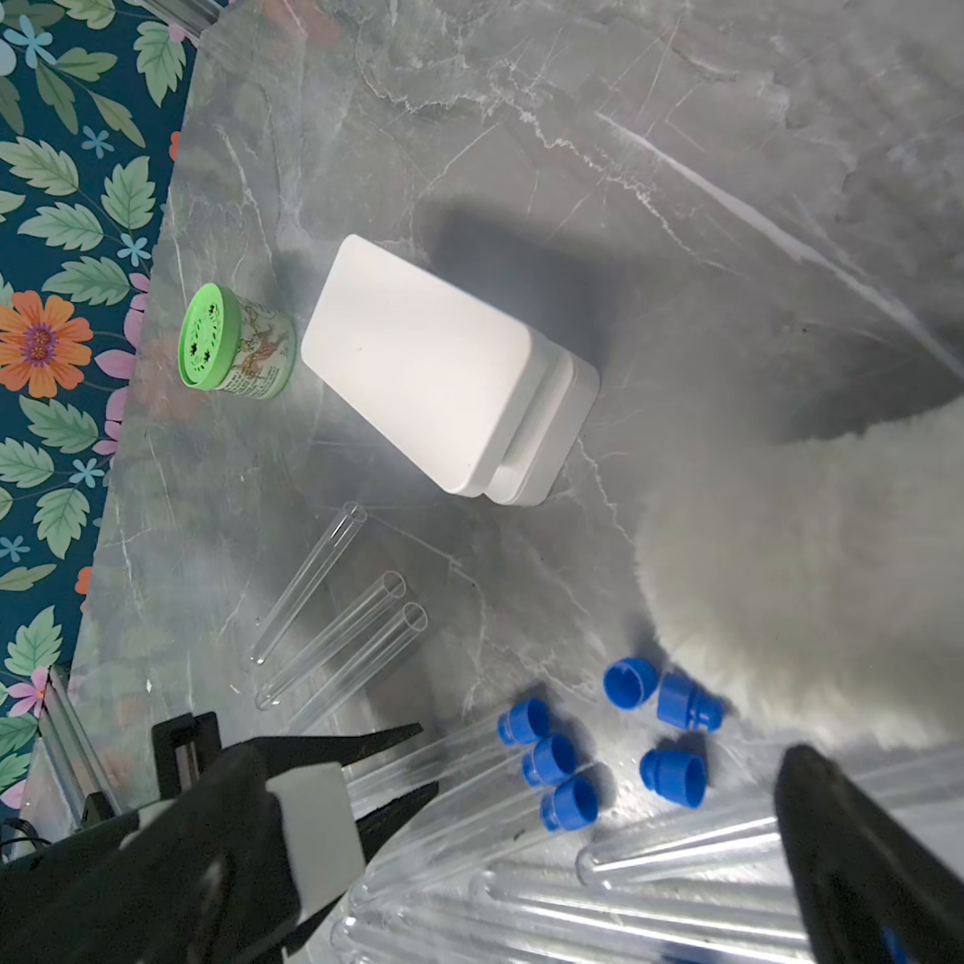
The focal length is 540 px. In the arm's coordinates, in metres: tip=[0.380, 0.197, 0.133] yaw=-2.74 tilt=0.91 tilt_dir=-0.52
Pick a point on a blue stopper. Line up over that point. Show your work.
Blue stopper: at (670, 771)
Going straight down, the gripper lands at: (715, 693)
Gap right in the image ≈ -0.015 m
Gap up in the image ≈ -0.024 m
Image right, in the arm's axes = (cos(yaw), sin(yaw)) = (cos(-2.74), sin(-2.74)) = (-0.920, -0.391)
Image up, in the arm's axes = (-sin(yaw), cos(yaw)) = (0.391, -0.920)
Move = gap right × image right + gap up × image up = -0.015 × (-0.920, -0.391) + (-0.024) × (0.391, -0.920) = (0.004, 0.028) m
Goal = tip + move = (0.380, 0.197) + (0.004, 0.028) = (0.384, 0.225) m
Length of the move = √(0.004² + 0.028²) = 0.028 m
Lined up before moving (within 0.02 m)? 0.028 ≥ 0.02, so no
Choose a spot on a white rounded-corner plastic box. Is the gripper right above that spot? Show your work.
White rounded-corner plastic box: at (477, 396)
Going straight down, the gripper lands at: (715, 693)
Gap right in the image ≈ -0.063 m
Gap up in the image ≈ 0.098 m
Image right, in the arm's axes = (cos(yaw), sin(yaw)) = (cos(-2.74), sin(-2.74)) = (-0.920, -0.391)
Image up, in the arm's axes = (-sin(yaw), cos(yaw)) = (0.391, -0.920)
Move = gap right × image right + gap up × image up = -0.063 × (-0.920, -0.391) + 0.098 × (0.391, -0.920) = (0.096, -0.066) m
Goal = tip + move = (0.380, 0.197) + (0.096, -0.066) = (0.476, 0.131) m
Length of the move = √(0.096² + (-0.066)²) = 0.116 m
Lined up (within 0.02 m)? 0.116 ≥ 0.02, so no
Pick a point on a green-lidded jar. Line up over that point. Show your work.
Green-lidded jar: at (236, 336)
Going straight down, the gripper lands at: (715, 693)
Gap right in the image ≈ -0.277 m
Gap up in the image ≈ 0.185 m
Image right, in the arm's axes = (cos(yaw), sin(yaw)) = (cos(-2.74), sin(-2.74)) = (-0.920, -0.391)
Image up, in the arm's axes = (-sin(yaw), cos(yaw)) = (0.391, -0.920)
Move = gap right × image right + gap up × image up = -0.277 × (-0.920, -0.391) + 0.185 × (0.391, -0.920) = (0.327, -0.062) m
Goal = tip + move = (0.380, 0.197) + (0.327, -0.062) = (0.707, 0.135) m
Length of the move = √(0.327² + (-0.062)²) = 0.333 m
Lined up before moving (within 0.02 m)? 0.333 ≥ 0.02, so no
